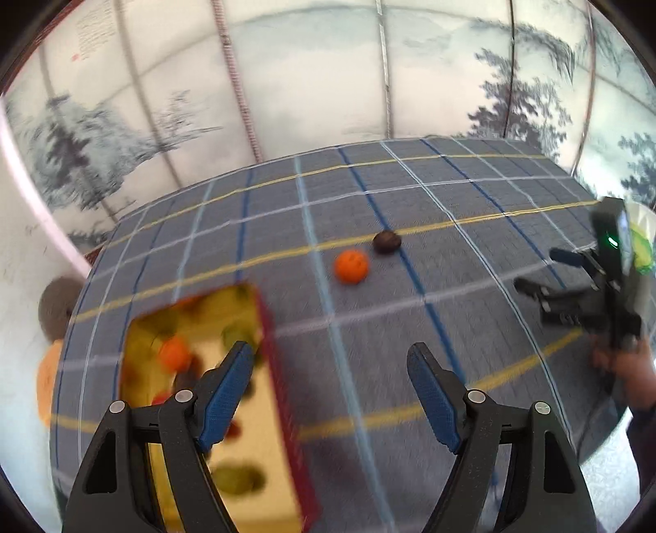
**Question:** Kindly provide the distance between pixel (283, 309) and the dark brown fruit near (386, 242). In inches, please. Leave out the unit.
**Answer:** 5.6

**Question:** Kindly provide the distance between pixel (462, 375) and pixel (317, 257). In inches, please. Leave out the unit.
**Answer:** 8.5

**Question:** Kindly provide the distance between pixel (174, 326) and pixel (465, 321). In inches, please. Leave out the unit.
**Answer:** 13.0

**Question:** Kindly provide the distance between pixel (471, 336) and pixel (424, 295). In inches, please. Leave out the unit.
**Answer:** 2.7

**Question:** What's the z-distance of the dark brown fruit near (386, 242) from the camera in inches? Leave out the unit.
**Answer:** 11.4

**Question:** What distance separates pixel (317, 257) from the camera in inches? Leave out the unit.
**Answer:** 12.5

